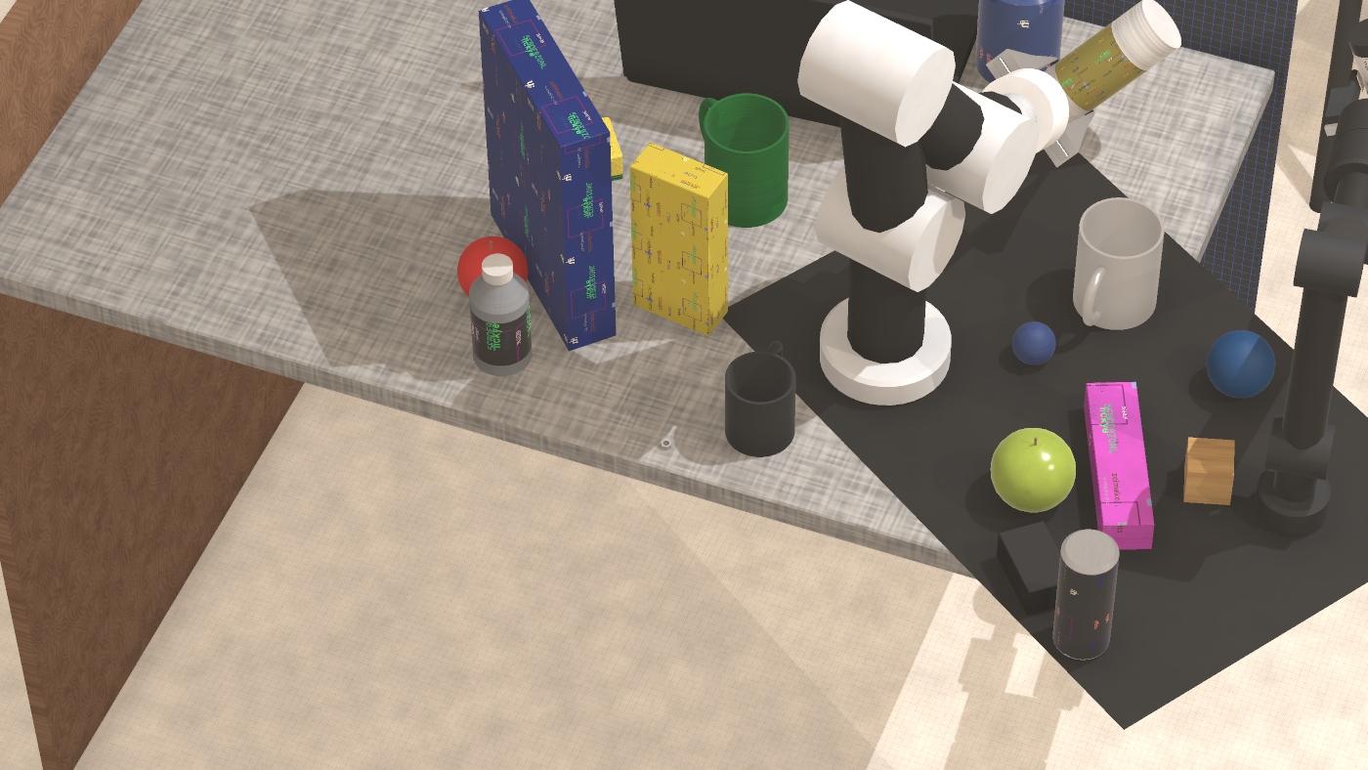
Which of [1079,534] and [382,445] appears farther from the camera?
[382,445]

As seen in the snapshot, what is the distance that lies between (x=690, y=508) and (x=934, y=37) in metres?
0.941

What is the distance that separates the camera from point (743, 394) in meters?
4.088

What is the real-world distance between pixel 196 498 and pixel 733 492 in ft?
3.947

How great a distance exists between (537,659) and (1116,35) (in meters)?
1.231

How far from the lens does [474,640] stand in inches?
198.47

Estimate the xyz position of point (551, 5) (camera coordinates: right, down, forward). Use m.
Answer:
(-0.141, -0.405, 4.487)

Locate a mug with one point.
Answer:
(1118,263)

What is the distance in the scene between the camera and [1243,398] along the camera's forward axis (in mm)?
4092

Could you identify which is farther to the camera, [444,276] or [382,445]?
[382,445]

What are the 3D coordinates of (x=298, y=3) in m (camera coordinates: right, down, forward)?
(-0.412, -0.408, 4.492)

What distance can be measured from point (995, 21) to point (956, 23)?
0.123m

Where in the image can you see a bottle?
(1115, 57)

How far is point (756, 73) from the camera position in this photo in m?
4.323

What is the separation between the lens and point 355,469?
17.129 ft

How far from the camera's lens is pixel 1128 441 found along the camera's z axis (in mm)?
4025

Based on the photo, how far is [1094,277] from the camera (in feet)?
13.442

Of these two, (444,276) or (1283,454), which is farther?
(444,276)

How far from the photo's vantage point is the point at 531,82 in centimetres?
400.0
